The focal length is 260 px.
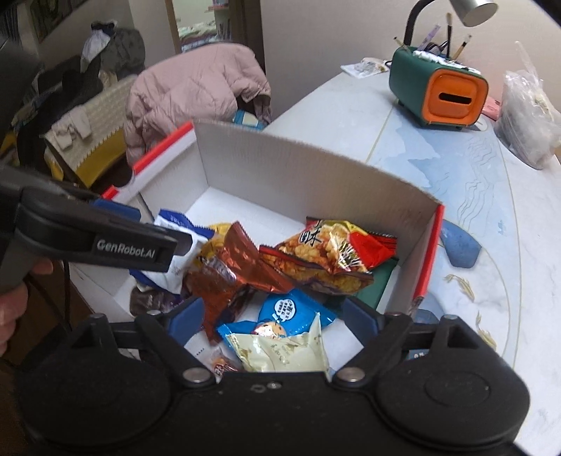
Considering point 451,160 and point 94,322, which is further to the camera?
point 451,160

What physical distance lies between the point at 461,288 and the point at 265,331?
0.235 meters

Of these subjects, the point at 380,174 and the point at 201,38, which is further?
the point at 201,38

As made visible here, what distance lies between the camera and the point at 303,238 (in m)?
0.220

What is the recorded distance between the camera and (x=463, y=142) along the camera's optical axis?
418mm

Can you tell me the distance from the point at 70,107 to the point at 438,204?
1.761 m

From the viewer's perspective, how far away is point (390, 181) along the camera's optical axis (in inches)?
8.02

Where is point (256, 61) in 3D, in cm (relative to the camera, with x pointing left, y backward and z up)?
(7.5, -83.1, 67.9)

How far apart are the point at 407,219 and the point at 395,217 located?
12 mm

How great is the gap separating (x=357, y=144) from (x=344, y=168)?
21.8 centimetres

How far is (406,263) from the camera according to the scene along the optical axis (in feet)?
0.789

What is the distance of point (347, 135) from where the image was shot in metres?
0.419

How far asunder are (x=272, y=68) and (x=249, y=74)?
0.906 feet

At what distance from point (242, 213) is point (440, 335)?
10.98 inches

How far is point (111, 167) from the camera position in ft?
4.794

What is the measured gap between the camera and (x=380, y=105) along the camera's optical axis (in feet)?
1.612

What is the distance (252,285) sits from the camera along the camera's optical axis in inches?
8.28

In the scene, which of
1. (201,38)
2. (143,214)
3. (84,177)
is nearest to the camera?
(143,214)

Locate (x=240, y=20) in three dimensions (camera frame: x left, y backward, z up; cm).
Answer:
(34.0, -183.7, 209.9)

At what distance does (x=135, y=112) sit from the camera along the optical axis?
0.760m

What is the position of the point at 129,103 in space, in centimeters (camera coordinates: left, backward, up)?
(52.2, -73.4, 48.5)

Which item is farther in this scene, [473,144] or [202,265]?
[473,144]

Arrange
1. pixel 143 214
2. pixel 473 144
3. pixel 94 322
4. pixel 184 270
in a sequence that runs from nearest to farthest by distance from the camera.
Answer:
pixel 94 322
pixel 184 270
pixel 143 214
pixel 473 144
